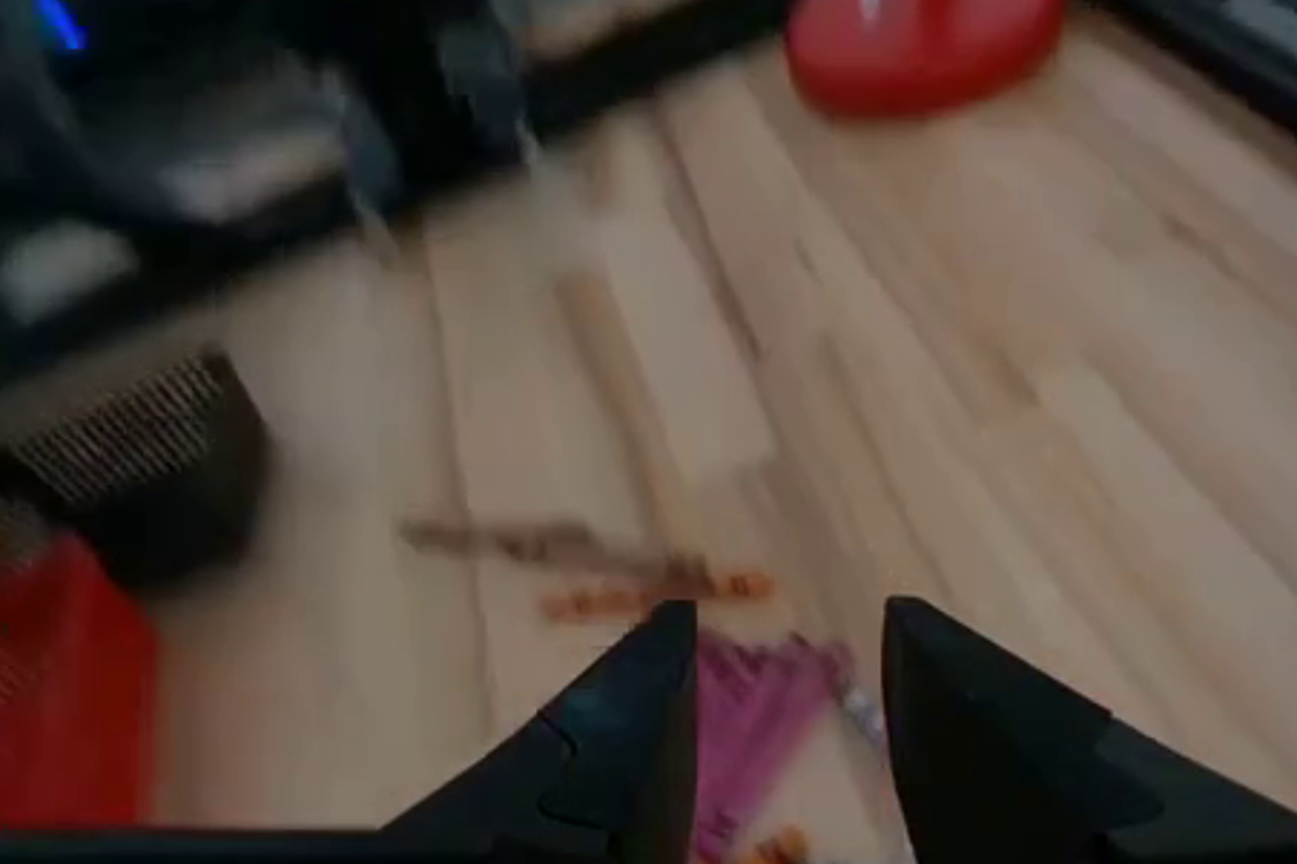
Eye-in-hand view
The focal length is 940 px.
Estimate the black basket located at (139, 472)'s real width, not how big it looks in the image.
around 11.8cm
